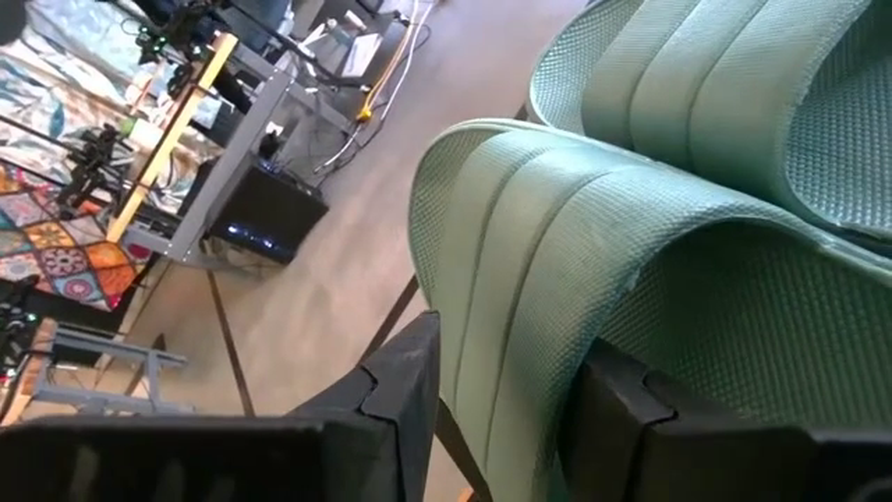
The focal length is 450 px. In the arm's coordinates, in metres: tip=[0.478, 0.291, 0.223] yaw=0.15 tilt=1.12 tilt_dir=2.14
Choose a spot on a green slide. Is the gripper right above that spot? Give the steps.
Green slide: at (558, 279)
Spot straight below the gripper: (491, 333)
Gap right in the image ≈ 0.024 m
Gap up in the image ≈ 0.001 m
Image right, in the arm's axes = (cos(yaw), sin(yaw)) = (cos(0.15), sin(0.15)) = (0.989, 0.149)
Image up, in the arm's axes = (-sin(yaw), cos(yaw)) = (-0.149, 0.989)
Move = gap right · image right + gap up · image up = 0.024 · (0.989, 0.149) + 0.001 · (-0.149, 0.989) = (0.024, 0.005) m
New position = tip + move = (0.478, 0.291) + (0.024, 0.005) = (0.502, 0.296) m
Distance to move = √(0.024² + 0.005²) = 0.025 m
Lined up (within 0.02 m)? 0.025 ≥ 0.02, so no
